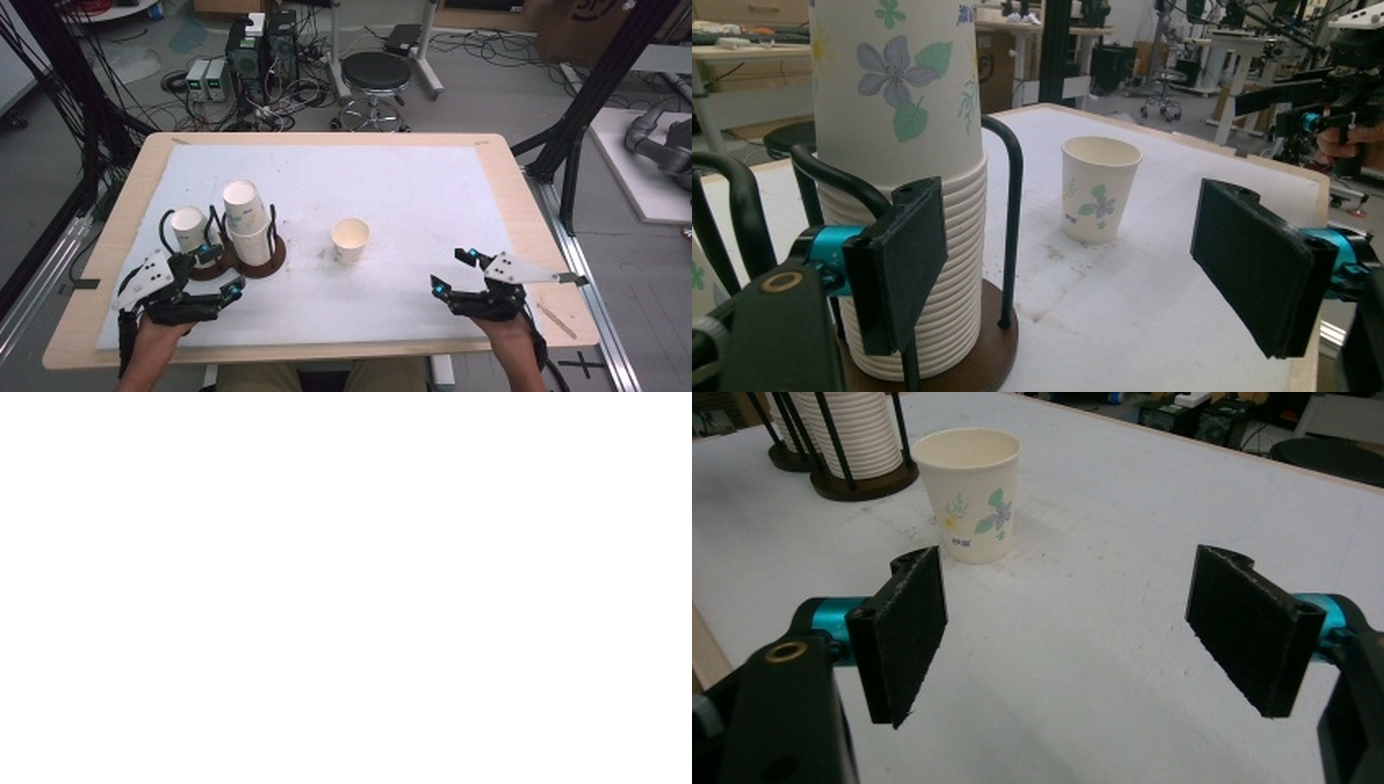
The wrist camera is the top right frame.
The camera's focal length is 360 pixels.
- Point [1052, 140] is how far from the camera? Write numbers in words.
- fifty-seven centimetres
- Estimate the distance between the camera and the single cup at [1100, 199]. Write numbers in words.
- twenty-nine centimetres
- From this vantage point, how far off is point [761, 212]? Write numbers in words.
- nine centimetres
- Please determine whether point [1030, 86] is closer to the camera than point [1239, 164]. Write 1 for yes and 0 for no.
- 0
- how about point [1094, 363], is it farther than 40 centimetres from the camera
Write 1 for yes and 0 for no.
- 0
